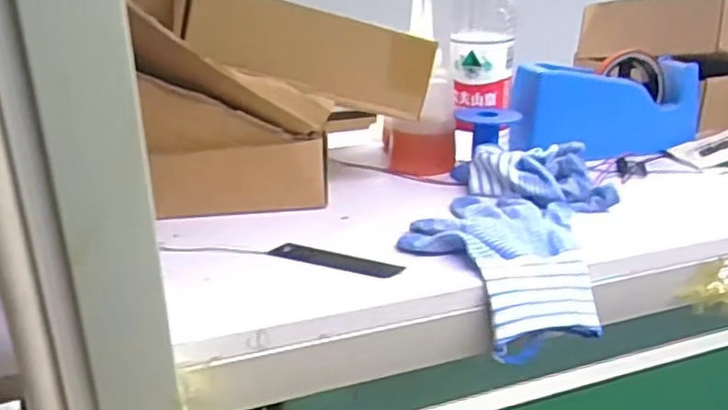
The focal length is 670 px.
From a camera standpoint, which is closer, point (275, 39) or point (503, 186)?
point (275, 39)

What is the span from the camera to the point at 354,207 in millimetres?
586

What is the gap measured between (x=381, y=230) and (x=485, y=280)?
0.363 feet

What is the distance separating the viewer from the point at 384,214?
56.8 cm

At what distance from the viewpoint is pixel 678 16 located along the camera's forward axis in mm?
762

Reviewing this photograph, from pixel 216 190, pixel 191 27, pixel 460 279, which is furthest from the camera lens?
pixel 216 190

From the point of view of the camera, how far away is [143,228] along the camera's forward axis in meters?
0.31

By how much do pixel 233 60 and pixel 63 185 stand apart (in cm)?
26.5

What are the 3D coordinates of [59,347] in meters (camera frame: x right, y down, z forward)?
(-0.146, 0.068, 0.322)

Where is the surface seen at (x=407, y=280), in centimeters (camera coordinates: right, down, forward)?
(2.9, 5.1, 45.2)

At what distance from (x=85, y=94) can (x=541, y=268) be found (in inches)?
12.38

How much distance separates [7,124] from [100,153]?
3.9cm

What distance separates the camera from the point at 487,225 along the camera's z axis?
1.660ft

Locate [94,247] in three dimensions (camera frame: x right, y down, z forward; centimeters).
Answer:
(-12.2, 1.9, 30.5)

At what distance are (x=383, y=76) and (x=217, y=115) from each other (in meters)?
0.14

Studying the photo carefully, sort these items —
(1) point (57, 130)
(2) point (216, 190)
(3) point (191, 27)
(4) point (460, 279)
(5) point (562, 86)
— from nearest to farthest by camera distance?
(1) point (57, 130) < (4) point (460, 279) < (3) point (191, 27) < (2) point (216, 190) < (5) point (562, 86)

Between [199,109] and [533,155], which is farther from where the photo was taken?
[533,155]

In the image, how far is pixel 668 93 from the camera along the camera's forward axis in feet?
2.41

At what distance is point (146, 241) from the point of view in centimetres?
31.3

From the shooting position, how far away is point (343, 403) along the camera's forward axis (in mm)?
1119

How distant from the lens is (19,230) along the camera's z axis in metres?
0.30

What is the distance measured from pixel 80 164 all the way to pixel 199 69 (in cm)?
23.0
